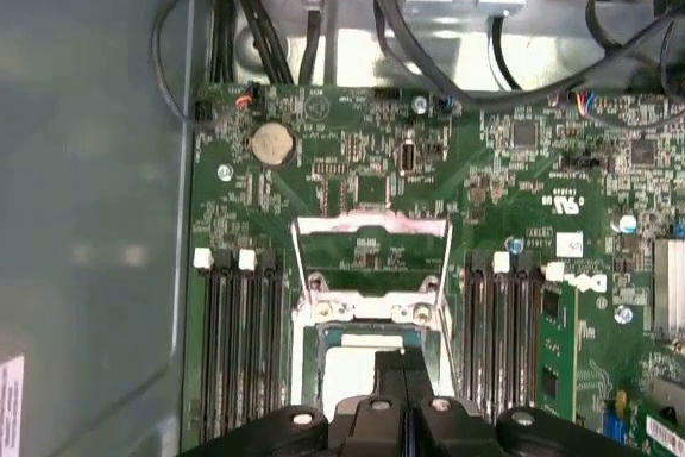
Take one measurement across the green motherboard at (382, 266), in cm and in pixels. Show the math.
Real size ~ 22.3 cm
Edge pixels: (190, 266), (676, 266)
Size in pixels = 676 - 190 = 486 px
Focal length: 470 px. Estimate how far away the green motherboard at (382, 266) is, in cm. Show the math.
Distance from the camera = focal length * real size / size in pixels = 470 * 22.3 / 486 = 21.6 cm
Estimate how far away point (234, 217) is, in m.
0.230
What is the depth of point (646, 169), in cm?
22.9
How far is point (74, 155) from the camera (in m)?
0.145
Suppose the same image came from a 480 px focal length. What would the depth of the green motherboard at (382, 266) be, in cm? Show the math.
Distance from the camera = focal length * real size / size in pixels = 480 * 22.3 / 486 = 22.0 cm
